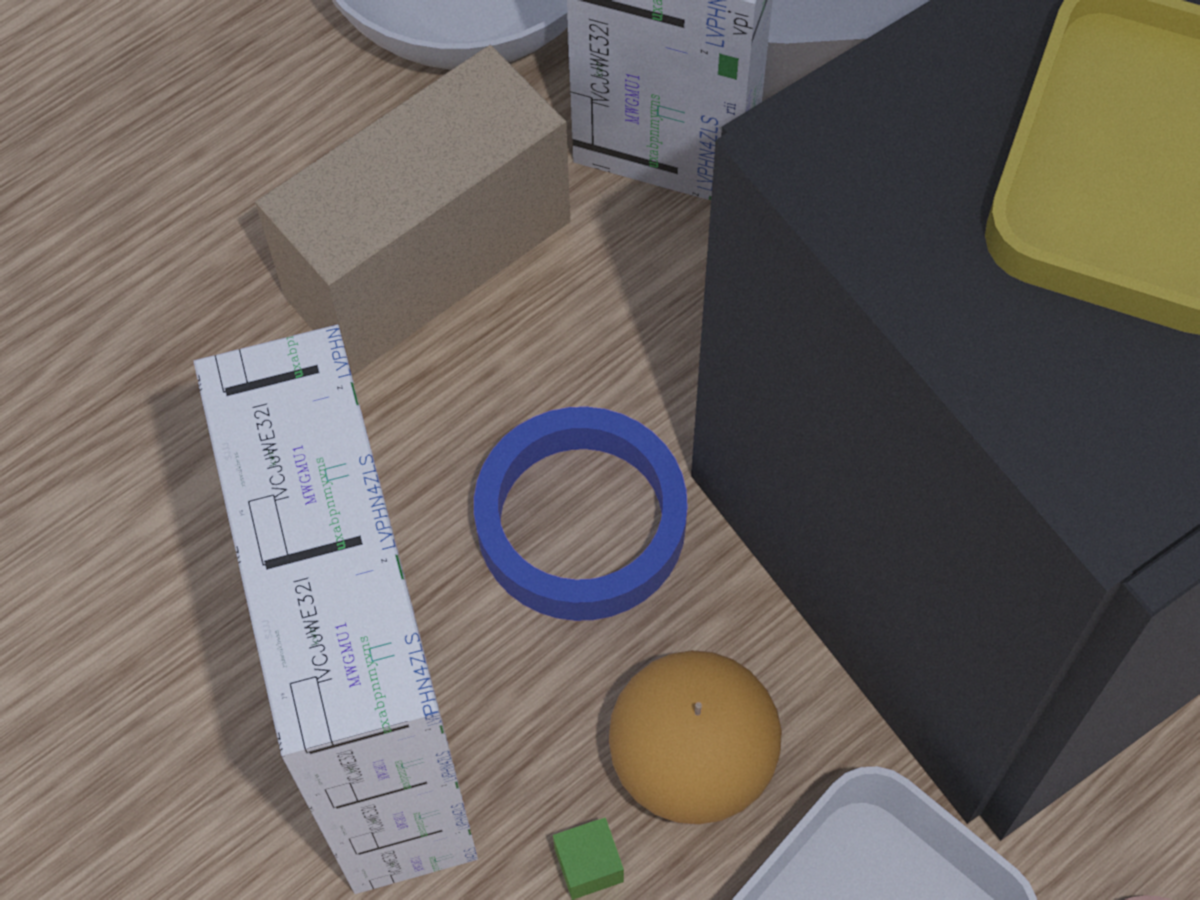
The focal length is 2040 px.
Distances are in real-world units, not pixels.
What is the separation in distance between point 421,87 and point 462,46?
0.230 ft

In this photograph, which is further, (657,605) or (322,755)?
(657,605)

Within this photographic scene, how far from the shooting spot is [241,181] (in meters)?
1.04

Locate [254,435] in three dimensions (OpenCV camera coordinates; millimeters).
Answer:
(-126, -5, 744)

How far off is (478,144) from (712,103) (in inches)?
4.41

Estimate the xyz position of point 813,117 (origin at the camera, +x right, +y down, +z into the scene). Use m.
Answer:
(0.075, -0.116, 0.712)

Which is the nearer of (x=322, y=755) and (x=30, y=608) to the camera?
(x=322, y=755)

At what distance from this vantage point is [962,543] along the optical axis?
0.72m

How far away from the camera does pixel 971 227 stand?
693mm

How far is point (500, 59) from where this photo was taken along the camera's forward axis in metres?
0.96

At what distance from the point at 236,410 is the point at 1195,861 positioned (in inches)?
18.07

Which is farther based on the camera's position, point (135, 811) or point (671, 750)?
point (135, 811)

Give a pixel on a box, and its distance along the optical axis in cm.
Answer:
(333, 609), 71.5 cm

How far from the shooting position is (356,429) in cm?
74.4

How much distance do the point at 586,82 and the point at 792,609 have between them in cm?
26.9

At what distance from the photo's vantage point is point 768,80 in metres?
1.01

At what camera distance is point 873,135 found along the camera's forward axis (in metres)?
0.71

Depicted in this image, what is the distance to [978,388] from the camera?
26.25 inches
